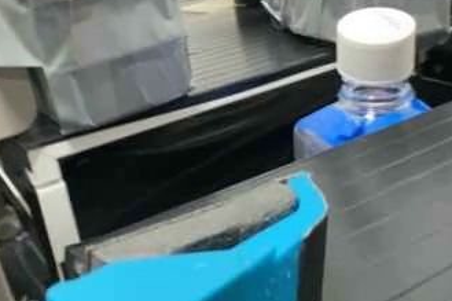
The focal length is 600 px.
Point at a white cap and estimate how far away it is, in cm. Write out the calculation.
Pixel: (374, 36)
Edge pixels: (337, 46), (414, 46)
Size in pixels = 414 - 337 = 77 px
Real size ≈ 3.9 cm
Depth = focal length · real size / size in pixels = 600 · 3.9 / 77 = 30.4 cm
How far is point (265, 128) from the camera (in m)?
0.647
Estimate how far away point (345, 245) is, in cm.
19.5
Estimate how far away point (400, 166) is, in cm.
24.2
